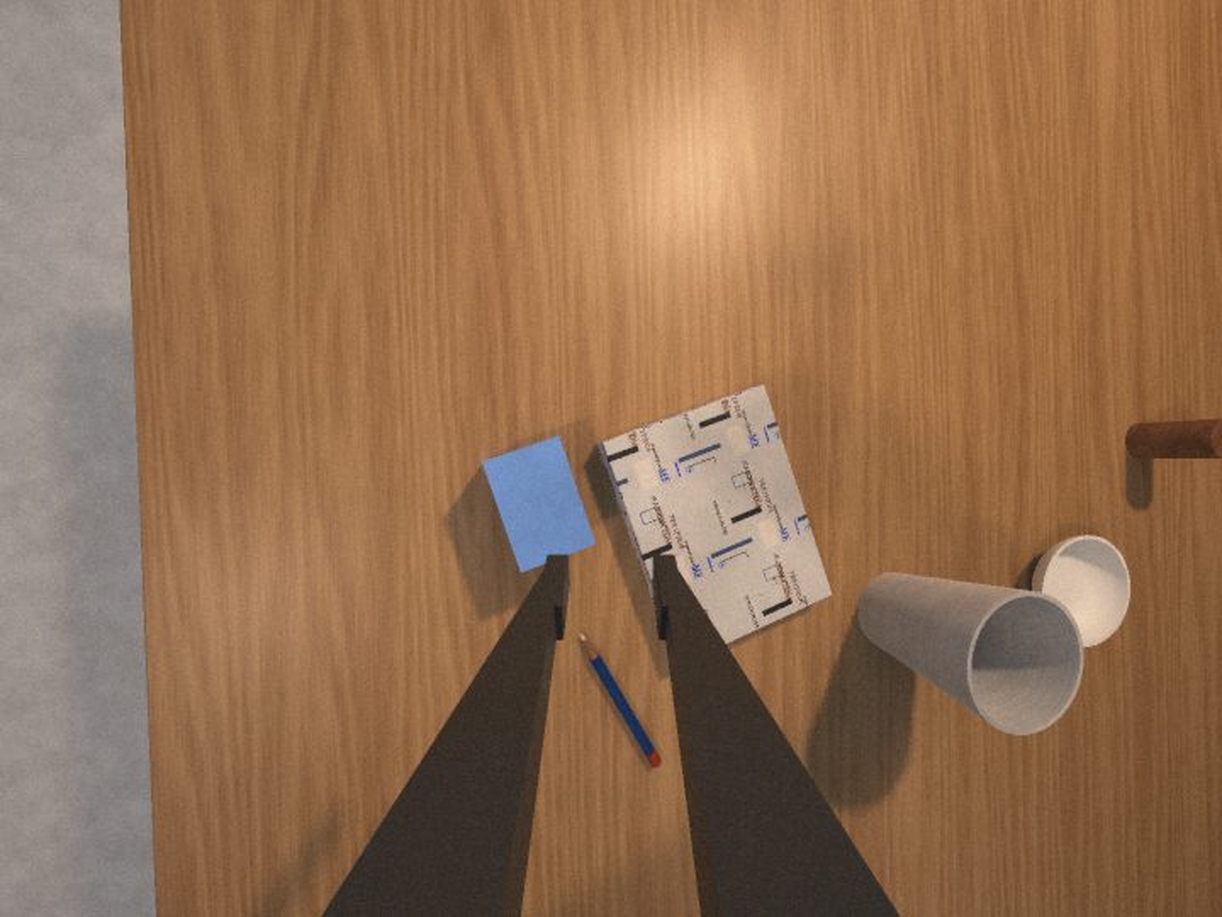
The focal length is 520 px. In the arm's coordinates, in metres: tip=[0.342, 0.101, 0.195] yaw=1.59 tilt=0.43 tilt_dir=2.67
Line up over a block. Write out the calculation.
Block: pixel (538, 503)
Where the gripper would land: (558, 517)
Gap right in the image ≈ -0.012 m
Gap up in the image ≈ 0.009 m
Image right, in the arm's axes = (cos(yaw), sin(yaw)) = (cos(1.59), sin(1.59)) = (-0.019, 1.000)
Image up, in the arm's axes = (-sin(yaw), cos(yaw)) = (-1.000, -0.019)
Move = gap right · image right + gap up · image up = -0.012 · (-0.019, 1.000) + 0.009 · (-1.000, -0.019) = (-0.009, -0.012) m
New position = tip + move = (0.342, 0.101) + (-0.009, -0.012) = (0.333, 0.089) m
Distance to move = √((-0.009)² + (-0.012)²) = 0.015 m
Lined up already (within 0.02 m)? 0.015 < 0.02, so yes
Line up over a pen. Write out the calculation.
Pen: pixel (622, 705)
Where the gripper would land: (558, 517)
Gap right in the image ≈ 0.048 m
Gap up in the image ≈ -0.138 m
Image right, in the arm's axes = (cos(yaw), sin(yaw)) = (cos(1.59), sin(1.59)) = (-0.019, 1.000)
Image up, in the arm's axes = (-sin(yaw), cos(yaw)) = (-1.000, -0.019)
Move = gap right · image right + gap up · image up = 0.048 · (-0.019, 1.000) + (-0.138) · (-1.000, -0.019) = (0.137, 0.051) m
New position = tip + move = (0.342, 0.101) + (0.137, 0.051) = (0.479, 0.152) m
Distance to move = √(0.137² + 0.051²) = 0.146 m
Lined up already (within 0.02 m)? 0.146 ≥ 0.02, so no
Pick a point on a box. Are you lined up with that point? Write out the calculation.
Box: pixel (720, 510)
Where the gripper would land: (558, 517)
Gap right in the image ≈ 0.117 m
Gap up in the image ≈ -0.001 m
Image right, in the arm's axes = (cos(yaw), sin(yaw)) = (cos(1.59), sin(1.59)) = (-0.019, 1.000)
Image up, in the arm's axes = (-sin(yaw), cos(yaw)) = (-1.000, -0.019)
Move = gap right · image right + gap up · image up = 0.117 · (-0.019, 1.000) + (-0.001) · (-1.000, -0.019) = (-0.001, 0.117) m
New position = tip + move = (0.342, 0.101) + (-0.001, 0.117) = (0.341, 0.218) m
Distance to move = √((-0.001)² + 0.117²) = 0.117 m
Lined up (within 0.02 m)? 0.117 ≥ 0.02, so no
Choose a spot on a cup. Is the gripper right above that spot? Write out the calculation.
Cup: pixel (1007, 652)
Where the gripper would land: (558, 517)
Gap right in the image ≈ 0.305 m
Gap up in the image ≈ -0.099 m
Image right, in the arm's axes = (cos(yaw), sin(yaw)) = (cos(1.59), sin(1.59)) = (-0.019, 1.000)
Image up, in the arm's axes = (-sin(yaw), cos(yaw)) = (-1.000, -0.019)
Move = gap right · image right + gap up · image up = 0.305 · (-0.019, 1.000) + (-0.099) · (-1.000, -0.019) = (0.093, 0.307) m
New position = tip + move = (0.342, 0.101) + (0.093, 0.307) = (0.435, 0.408) m
Distance to move = √(0.093² + 0.307²) = 0.321 m
Lined up (within 0.02 m)? 0.321 ≥ 0.02, so no
